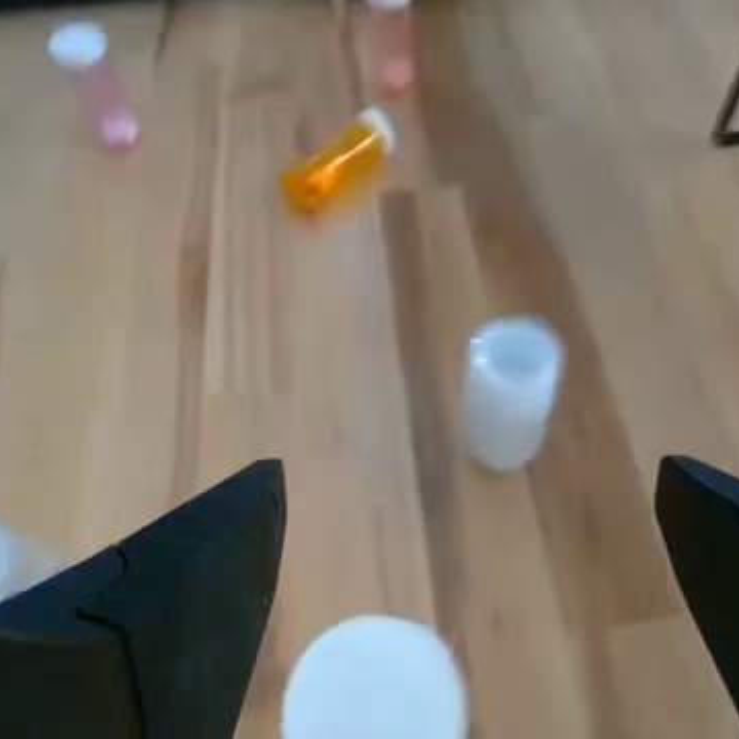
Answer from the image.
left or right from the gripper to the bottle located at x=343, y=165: Left
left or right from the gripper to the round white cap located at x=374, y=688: Left
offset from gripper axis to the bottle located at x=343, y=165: Left by 4.9 centimeters, up by 3.3 centimeters
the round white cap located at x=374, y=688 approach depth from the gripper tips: 2.8 centimeters
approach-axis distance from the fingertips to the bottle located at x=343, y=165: 26.4 centimeters
